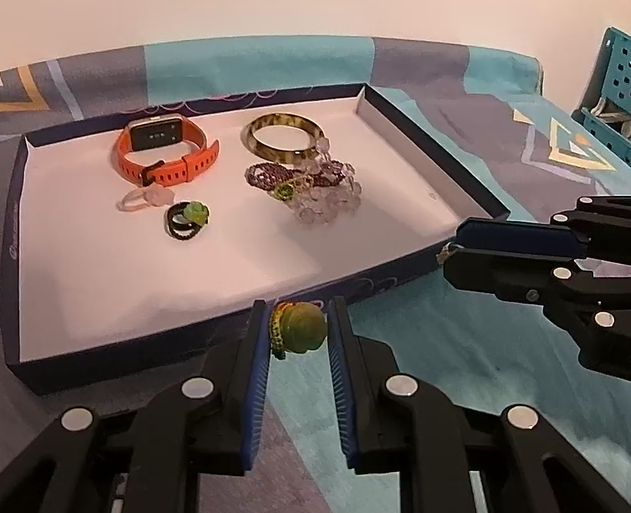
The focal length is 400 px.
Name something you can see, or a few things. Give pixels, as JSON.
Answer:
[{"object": "green flower ring", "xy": [299, 327]}]

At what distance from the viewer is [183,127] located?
274mm

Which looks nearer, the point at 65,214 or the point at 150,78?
the point at 65,214

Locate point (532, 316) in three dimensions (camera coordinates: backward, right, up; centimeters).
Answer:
(-23.0, 14.0, -4.2)

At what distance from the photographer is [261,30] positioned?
0.355 metres

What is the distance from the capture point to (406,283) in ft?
0.766

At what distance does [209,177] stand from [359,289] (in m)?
0.132

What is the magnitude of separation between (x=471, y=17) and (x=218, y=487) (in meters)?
0.585

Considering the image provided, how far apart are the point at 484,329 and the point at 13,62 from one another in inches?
17.06

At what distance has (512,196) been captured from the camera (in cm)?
31.4

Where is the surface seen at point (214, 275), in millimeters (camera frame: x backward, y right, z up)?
(-213, -55, -11)

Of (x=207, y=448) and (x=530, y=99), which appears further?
(x=530, y=99)

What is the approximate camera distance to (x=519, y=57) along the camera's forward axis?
0.530 m

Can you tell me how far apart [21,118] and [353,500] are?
1.281 feet

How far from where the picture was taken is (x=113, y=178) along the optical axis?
24.5 centimetres

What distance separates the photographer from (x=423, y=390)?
81 millimetres

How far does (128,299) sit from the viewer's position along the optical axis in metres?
0.191

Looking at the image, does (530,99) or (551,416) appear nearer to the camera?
(551,416)
